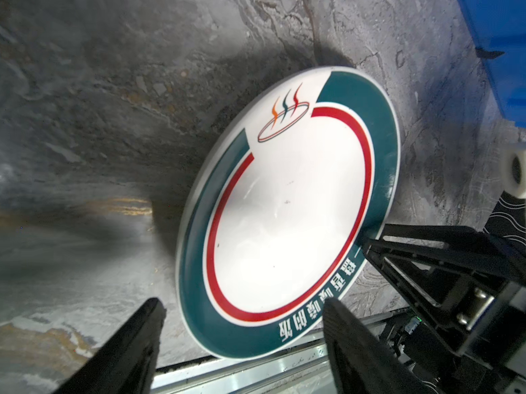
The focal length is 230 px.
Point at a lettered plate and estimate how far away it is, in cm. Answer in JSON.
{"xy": [295, 187], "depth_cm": 14.5}
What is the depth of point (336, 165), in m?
0.160
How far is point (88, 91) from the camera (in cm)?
8.5
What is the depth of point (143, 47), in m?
0.090
